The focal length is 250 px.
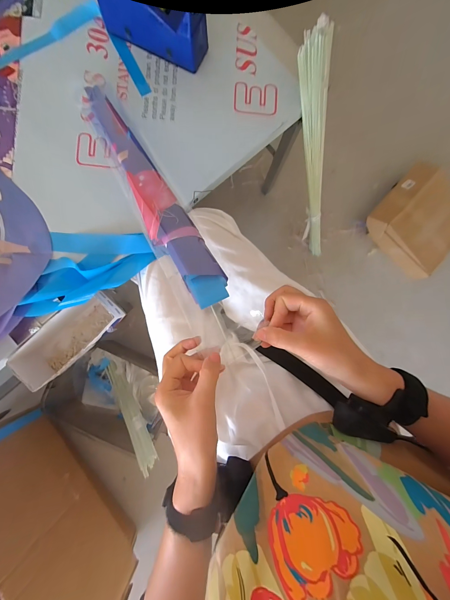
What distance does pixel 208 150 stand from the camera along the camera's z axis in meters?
0.531

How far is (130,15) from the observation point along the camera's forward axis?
476mm

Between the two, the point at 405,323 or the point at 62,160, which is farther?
the point at 405,323

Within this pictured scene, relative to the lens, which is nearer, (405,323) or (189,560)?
(189,560)

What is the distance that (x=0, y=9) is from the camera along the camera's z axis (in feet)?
1.708

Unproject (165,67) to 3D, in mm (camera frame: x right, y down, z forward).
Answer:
(-128, -500, 528)

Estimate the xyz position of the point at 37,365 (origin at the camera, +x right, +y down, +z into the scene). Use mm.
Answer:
(-420, 148, 550)

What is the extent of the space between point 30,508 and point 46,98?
0.988 m

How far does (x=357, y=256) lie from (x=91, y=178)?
97.4 cm

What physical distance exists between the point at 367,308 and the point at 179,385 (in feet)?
3.263

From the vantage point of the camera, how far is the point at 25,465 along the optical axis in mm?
701

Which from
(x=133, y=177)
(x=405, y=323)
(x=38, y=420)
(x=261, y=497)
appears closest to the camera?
(x=261, y=497)

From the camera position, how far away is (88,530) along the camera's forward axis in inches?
27.96

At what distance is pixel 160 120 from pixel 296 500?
0.670m

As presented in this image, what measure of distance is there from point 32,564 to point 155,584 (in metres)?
0.589

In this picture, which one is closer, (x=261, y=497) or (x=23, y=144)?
(x=261, y=497)

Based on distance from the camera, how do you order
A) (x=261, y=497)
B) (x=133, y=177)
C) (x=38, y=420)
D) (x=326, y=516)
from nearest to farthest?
(x=326, y=516), (x=261, y=497), (x=133, y=177), (x=38, y=420)

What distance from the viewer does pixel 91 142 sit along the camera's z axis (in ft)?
1.673

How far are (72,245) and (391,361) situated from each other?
1.153m

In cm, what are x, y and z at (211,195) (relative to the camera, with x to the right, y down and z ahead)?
(-5.6, -43.2, 101.8)

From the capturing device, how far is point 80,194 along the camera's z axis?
50.6 centimetres

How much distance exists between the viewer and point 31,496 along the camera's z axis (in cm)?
66.6

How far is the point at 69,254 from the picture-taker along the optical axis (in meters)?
0.500
